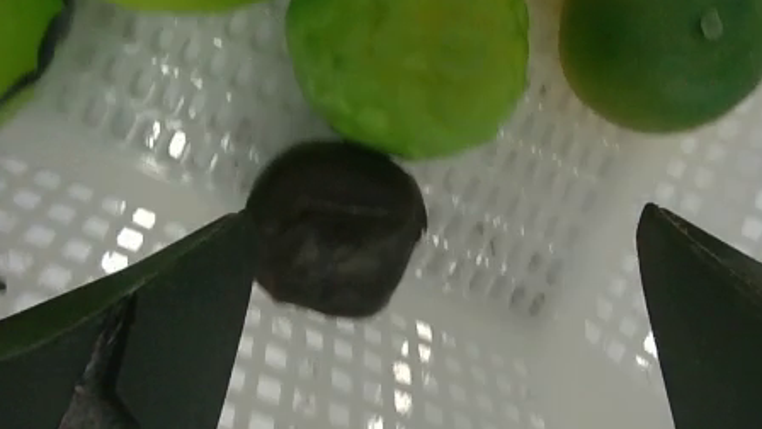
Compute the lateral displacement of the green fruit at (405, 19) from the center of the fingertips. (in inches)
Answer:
0.4 inches left
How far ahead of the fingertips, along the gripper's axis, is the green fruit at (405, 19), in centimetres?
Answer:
5.7 centimetres
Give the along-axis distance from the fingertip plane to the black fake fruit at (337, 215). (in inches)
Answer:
1.0 inches
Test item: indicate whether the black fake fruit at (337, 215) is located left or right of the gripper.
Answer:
left
